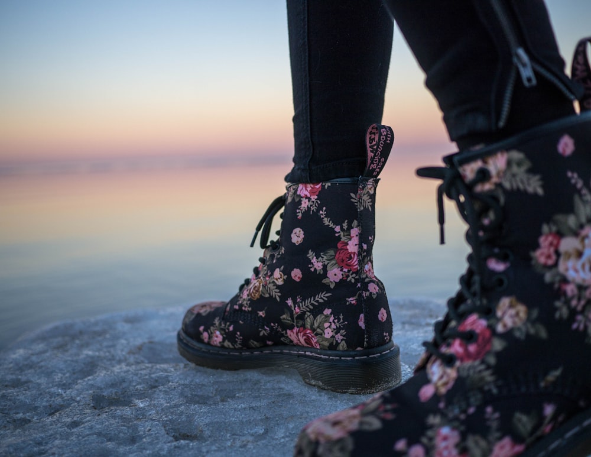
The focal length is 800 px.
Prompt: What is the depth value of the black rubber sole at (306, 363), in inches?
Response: Its depth is about 29.5 inches.

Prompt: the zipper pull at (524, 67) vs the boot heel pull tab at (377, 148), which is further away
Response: The boot heel pull tab is farther.

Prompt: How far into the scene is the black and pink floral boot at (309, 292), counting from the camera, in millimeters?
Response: Roughly 741 millimeters from the viewpoint.

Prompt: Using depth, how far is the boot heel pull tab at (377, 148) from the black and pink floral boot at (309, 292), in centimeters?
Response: roughly 14.7 centimeters

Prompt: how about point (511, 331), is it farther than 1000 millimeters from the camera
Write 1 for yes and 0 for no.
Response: 0

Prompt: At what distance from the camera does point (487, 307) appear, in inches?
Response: Looks like 21.4 inches.

